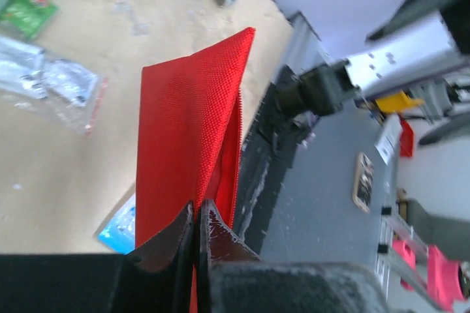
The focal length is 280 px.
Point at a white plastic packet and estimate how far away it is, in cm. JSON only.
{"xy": [49, 86], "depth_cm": 31.5}
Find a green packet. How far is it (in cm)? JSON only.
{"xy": [26, 15], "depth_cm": 30.2}
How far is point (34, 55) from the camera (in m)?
0.30
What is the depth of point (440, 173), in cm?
242.4
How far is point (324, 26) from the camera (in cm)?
71.5
